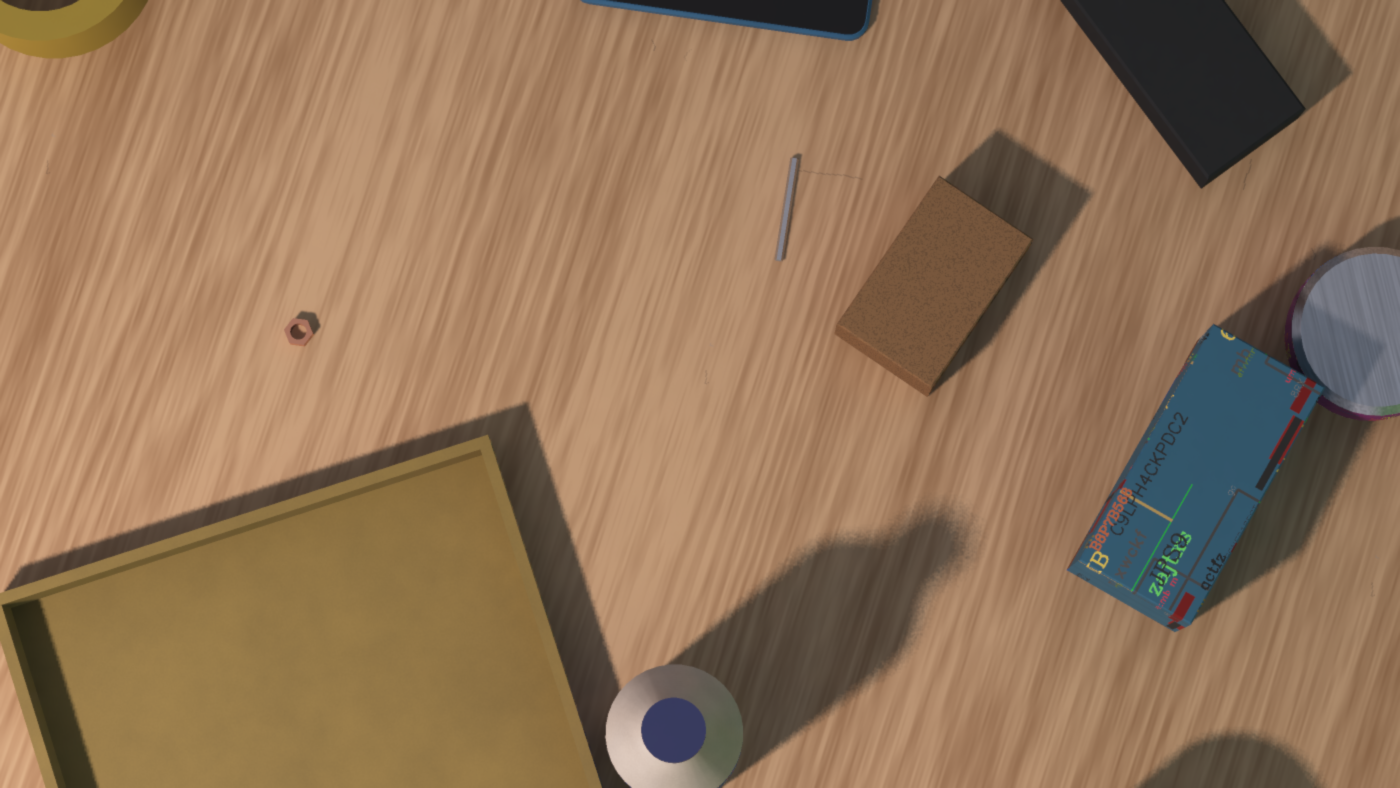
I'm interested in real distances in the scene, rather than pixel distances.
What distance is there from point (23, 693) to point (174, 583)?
9.5cm

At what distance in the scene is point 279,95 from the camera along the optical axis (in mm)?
2159

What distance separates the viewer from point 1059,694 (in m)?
2.126

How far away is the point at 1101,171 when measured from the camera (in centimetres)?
215.4

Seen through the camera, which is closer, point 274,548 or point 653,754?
point 653,754

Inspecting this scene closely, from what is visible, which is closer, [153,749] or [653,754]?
[653,754]

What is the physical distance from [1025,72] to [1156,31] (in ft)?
0.239

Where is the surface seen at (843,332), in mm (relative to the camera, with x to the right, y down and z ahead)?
(72, -31, 2117)

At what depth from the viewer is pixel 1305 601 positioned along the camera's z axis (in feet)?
6.989

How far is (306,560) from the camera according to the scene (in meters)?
2.131

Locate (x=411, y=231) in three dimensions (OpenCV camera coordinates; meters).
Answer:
(-0.147, -0.083, 2.151)

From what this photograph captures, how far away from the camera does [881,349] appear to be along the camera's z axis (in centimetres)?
210.2

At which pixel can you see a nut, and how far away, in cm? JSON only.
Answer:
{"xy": [292, 325], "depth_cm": 214.0}

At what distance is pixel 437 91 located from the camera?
7.084ft

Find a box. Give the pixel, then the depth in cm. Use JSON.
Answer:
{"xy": [1195, 479], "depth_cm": 206.3}

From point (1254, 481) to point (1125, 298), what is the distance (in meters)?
0.135

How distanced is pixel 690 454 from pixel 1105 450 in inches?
8.26

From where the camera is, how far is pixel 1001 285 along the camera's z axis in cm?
210.6
